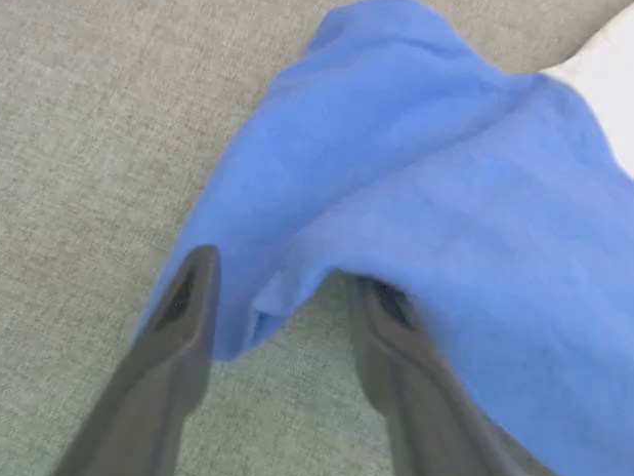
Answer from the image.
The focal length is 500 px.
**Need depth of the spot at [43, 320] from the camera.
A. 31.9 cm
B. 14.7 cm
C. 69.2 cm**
B

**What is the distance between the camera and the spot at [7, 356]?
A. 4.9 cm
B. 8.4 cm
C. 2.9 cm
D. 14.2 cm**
D

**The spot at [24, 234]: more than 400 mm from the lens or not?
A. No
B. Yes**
A

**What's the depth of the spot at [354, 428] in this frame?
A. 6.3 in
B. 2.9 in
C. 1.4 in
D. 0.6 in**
A

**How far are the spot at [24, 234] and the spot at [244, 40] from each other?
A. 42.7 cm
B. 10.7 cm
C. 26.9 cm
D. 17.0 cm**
B

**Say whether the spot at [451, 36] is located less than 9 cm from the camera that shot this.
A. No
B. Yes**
A

